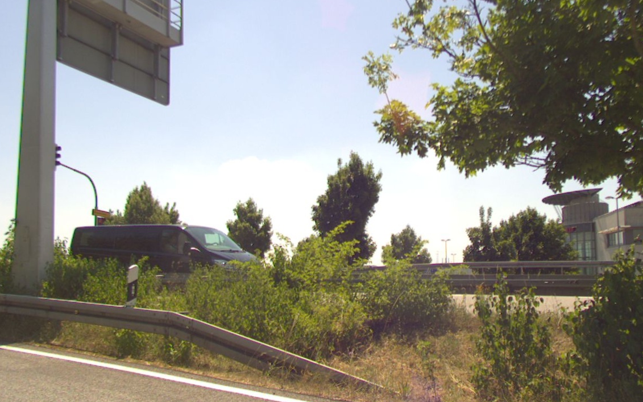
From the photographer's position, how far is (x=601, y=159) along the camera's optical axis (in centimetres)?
504

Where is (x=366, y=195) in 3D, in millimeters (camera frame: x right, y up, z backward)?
(2837, 288, -35336)

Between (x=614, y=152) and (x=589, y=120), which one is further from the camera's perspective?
(x=614, y=152)

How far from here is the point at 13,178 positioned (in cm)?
1136

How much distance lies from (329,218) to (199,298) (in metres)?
26.8

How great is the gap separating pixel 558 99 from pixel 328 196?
3111 cm

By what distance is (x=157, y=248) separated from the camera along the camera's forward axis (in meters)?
13.6

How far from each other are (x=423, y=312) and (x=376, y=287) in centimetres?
78

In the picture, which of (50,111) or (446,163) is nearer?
(446,163)

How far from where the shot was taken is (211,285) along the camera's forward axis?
32.4 feet

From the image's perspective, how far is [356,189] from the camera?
118 ft

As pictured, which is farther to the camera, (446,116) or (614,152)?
(614,152)

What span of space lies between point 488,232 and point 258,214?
72.2ft

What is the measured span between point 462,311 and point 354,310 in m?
1.61

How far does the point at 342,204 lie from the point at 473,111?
101 ft

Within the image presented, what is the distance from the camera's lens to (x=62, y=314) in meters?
8.72

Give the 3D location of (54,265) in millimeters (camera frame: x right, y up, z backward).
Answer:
(-5289, -1262, -11526)

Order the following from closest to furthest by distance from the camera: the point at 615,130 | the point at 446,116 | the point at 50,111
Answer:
the point at 446,116
the point at 615,130
the point at 50,111

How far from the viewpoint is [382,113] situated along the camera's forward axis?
19.7 feet

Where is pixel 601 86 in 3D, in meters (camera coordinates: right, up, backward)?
(2.49, 0.99, -4.98)

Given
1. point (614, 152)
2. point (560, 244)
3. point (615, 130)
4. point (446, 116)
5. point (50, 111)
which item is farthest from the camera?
point (560, 244)

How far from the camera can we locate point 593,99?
488 centimetres

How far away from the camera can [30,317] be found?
9003 mm
